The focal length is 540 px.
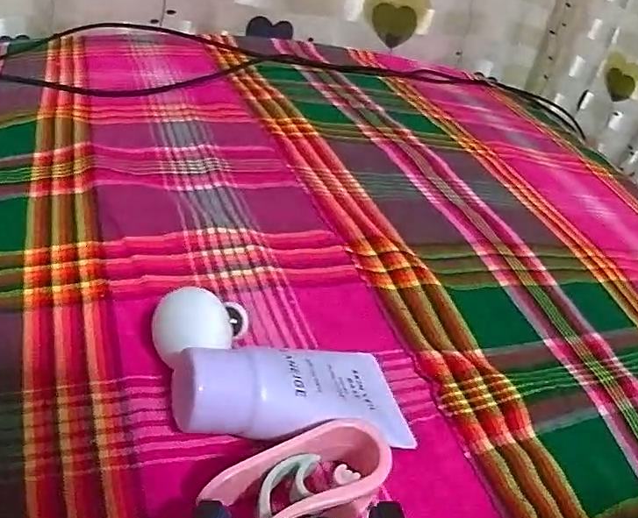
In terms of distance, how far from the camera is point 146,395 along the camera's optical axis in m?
0.14

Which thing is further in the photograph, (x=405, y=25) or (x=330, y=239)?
(x=405, y=25)

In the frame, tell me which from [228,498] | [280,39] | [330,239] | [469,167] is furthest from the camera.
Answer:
[280,39]

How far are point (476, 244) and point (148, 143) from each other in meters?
0.17

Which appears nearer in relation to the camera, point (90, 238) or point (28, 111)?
point (90, 238)

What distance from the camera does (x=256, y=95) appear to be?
1.159ft

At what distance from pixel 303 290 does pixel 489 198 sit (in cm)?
16.0

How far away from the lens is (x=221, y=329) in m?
0.14

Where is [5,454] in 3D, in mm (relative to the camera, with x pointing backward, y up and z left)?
(-118, -48, 83)

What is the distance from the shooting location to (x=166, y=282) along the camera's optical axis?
18.5 cm

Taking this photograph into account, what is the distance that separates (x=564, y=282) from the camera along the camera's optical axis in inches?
10.02

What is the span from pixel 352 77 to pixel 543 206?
0.661 ft

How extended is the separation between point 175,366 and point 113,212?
93 mm

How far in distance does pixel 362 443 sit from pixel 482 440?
0.05 m

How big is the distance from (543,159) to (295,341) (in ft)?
1.03

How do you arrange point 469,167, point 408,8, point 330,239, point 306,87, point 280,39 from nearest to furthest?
point 330,239, point 469,167, point 306,87, point 280,39, point 408,8

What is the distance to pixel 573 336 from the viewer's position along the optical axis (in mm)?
222

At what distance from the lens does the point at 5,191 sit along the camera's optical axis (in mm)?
210

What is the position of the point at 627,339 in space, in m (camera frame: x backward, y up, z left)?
(-0.231, -0.032, -0.150)

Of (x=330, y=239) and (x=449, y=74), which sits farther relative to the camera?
(x=449, y=74)

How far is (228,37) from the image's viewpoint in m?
0.47

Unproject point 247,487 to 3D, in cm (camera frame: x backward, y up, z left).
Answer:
(-11.8, -5.3, 1.7)

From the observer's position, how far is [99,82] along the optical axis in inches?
12.91
